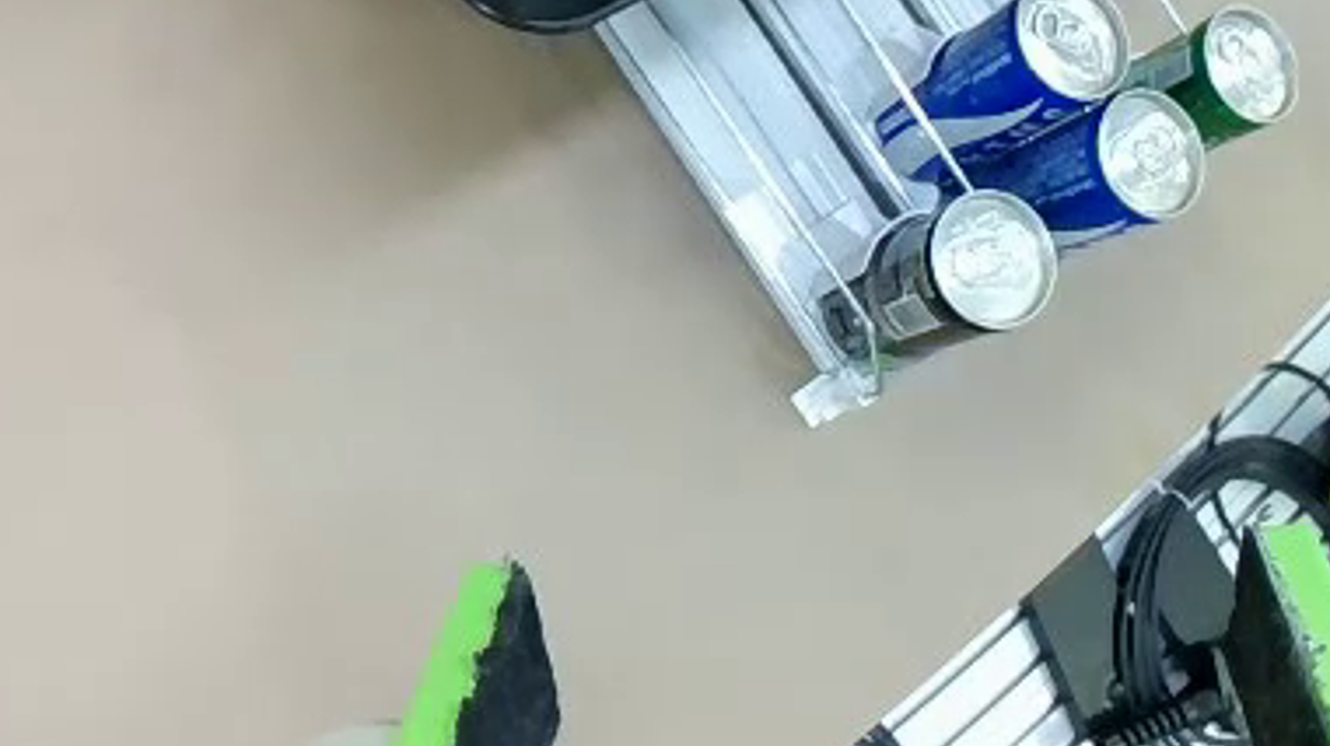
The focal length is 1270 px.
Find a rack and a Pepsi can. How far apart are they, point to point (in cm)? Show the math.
Rack: pixel (768, 61), depth ≈ 58.0 cm
Pepsi can: pixel (1041, 61), depth ≈ 46.9 cm
Difference across the image ≈ 10.5 cm
Depth difference = 58.0 - 46.9 = 11.1 cm
Straight-line distance = √(difference across the image² + depth difference²) = √(10.5² + 11.1²) = 15.3 cm
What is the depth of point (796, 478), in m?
0.55
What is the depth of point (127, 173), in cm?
47.3
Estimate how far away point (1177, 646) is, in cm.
75.5
